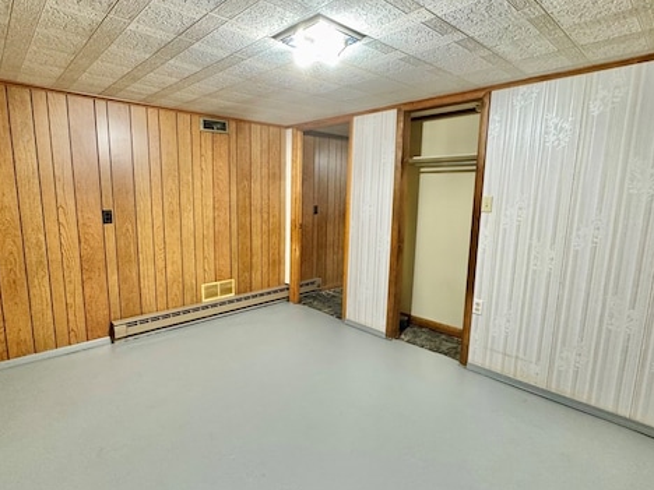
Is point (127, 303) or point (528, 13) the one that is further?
point (127, 303)

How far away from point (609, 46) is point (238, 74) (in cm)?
211

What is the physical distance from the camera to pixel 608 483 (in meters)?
1.93

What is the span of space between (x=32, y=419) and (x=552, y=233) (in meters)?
3.60

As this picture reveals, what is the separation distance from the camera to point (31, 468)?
167 centimetres

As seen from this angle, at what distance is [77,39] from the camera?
1796mm

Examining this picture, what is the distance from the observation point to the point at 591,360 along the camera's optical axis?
2530 millimetres

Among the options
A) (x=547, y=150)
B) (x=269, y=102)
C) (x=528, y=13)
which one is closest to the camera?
(x=528, y=13)

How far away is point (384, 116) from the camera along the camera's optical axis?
3478mm

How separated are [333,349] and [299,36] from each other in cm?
251

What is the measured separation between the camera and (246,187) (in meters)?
4.12

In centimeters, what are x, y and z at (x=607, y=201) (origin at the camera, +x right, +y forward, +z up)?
(171, 243, 26)

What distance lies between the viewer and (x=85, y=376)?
2561mm

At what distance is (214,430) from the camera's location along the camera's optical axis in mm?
2062

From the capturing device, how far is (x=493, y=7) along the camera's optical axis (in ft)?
5.33

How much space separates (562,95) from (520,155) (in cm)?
42

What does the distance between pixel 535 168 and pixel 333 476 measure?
238 centimetres

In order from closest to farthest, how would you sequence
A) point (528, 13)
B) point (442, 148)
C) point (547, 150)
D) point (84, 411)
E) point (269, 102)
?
point (528, 13), point (84, 411), point (547, 150), point (269, 102), point (442, 148)

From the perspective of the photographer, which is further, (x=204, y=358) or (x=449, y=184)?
(x=449, y=184)

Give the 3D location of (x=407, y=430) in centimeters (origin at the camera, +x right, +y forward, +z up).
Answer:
(46, 221, -112)

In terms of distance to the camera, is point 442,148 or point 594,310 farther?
point 442,148

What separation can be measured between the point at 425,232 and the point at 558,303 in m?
1.52

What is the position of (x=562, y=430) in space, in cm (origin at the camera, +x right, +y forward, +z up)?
(141, 235, -114)
